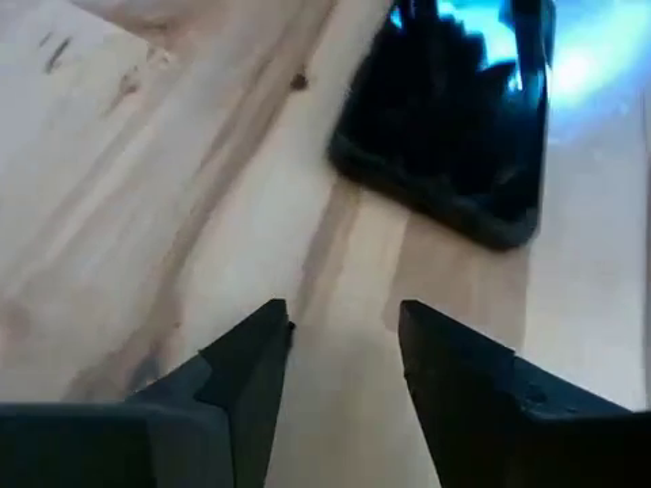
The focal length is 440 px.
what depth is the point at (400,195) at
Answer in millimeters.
~143mm
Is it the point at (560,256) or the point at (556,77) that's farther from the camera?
The point at (556,77)
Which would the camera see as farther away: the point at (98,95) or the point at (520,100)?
The point at (520,100)
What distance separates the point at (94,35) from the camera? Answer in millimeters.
~128mm
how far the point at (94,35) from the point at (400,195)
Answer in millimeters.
~106mm
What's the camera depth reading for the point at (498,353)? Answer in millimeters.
~78mm
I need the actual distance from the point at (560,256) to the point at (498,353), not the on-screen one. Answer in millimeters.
~95mm
